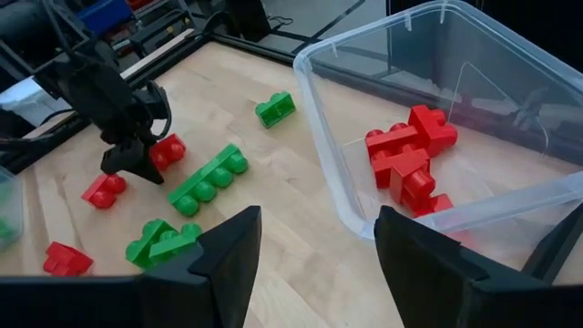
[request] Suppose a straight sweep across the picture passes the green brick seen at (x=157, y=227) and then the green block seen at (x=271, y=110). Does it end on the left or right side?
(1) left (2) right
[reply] 2
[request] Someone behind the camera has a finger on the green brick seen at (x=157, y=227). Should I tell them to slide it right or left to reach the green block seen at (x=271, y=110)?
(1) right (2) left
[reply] 1
